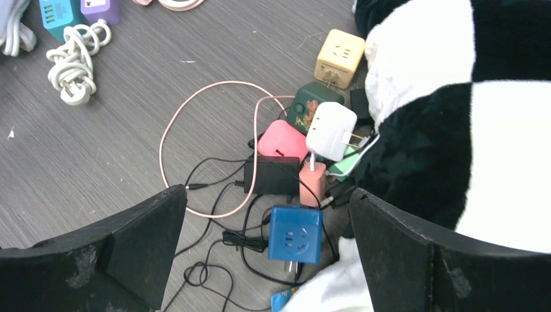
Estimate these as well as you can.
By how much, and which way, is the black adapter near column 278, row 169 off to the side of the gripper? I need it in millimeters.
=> To be in line with the black adapter near column 278, row 169, the fingertips should slide 11 millimeters to the right.
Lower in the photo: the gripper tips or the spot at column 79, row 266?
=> In the photo, the spot at column 79, row 266 appears lower than the gripper tips.
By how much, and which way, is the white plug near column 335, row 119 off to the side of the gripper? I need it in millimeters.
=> To be in line with the white plug near column 335, row 119, the fingertips should slide 79 millimeters to the right.
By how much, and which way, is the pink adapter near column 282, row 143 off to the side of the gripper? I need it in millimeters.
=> To be in line with the pink adapter near column 282, row 143, the fingertips should slide 18 millimeters to the right.
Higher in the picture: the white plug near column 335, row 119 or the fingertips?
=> The white plug near column 335, row 119 is higher in the picture.
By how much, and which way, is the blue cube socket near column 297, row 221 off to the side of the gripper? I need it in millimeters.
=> To be in line with the blue cube socket near column 297, row 221, the fingertips should slide 32 millimeters to the right.
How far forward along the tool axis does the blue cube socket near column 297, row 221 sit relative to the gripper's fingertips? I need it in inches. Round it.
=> Along where the gripper points, the separation between its tips and the blue cube socket near column 297, row 221 is 3 inches.
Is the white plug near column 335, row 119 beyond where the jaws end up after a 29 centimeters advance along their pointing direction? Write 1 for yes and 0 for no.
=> 0
